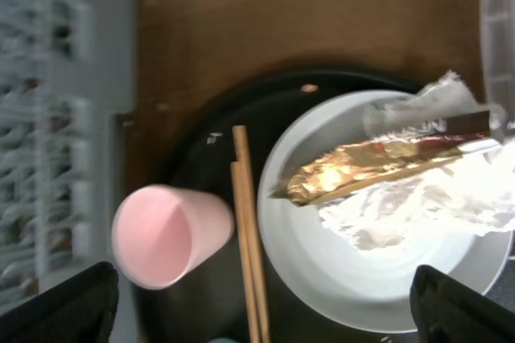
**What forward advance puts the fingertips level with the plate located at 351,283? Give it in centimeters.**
13 cm

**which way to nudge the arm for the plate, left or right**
right

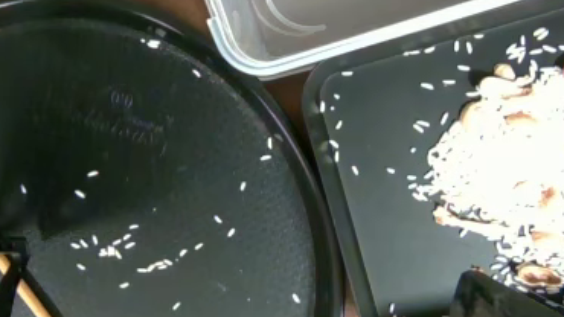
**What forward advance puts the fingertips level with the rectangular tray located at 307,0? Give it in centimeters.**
22 cm

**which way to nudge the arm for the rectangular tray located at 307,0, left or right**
right

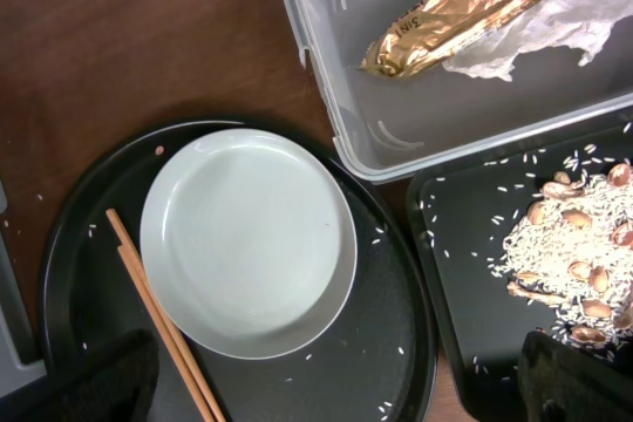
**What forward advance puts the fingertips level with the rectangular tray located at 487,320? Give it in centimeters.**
16 cm

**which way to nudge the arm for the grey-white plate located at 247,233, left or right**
left

